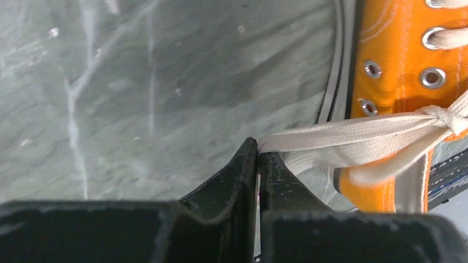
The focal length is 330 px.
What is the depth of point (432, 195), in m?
0.398
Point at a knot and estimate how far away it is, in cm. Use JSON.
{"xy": [453, 121], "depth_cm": 12.5}
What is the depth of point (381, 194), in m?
0.149
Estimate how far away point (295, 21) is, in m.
0.146
